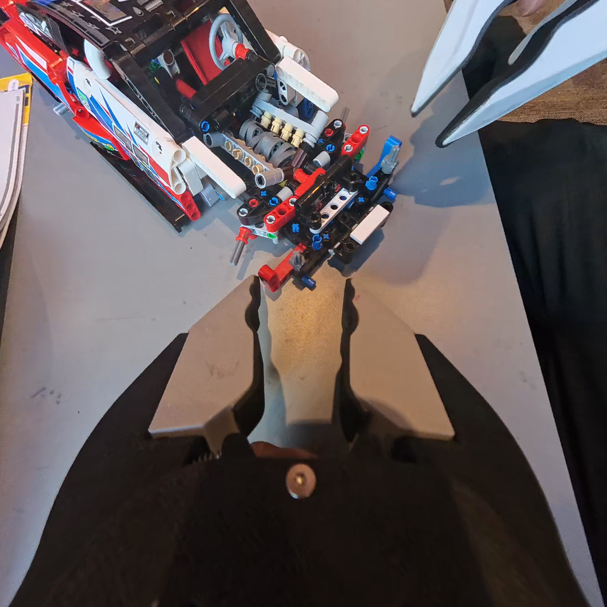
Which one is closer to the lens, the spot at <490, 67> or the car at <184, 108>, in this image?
car at <184, 108>
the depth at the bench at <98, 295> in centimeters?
16.0
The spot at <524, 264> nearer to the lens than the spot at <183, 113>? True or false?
false
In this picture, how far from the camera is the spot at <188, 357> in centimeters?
8.2
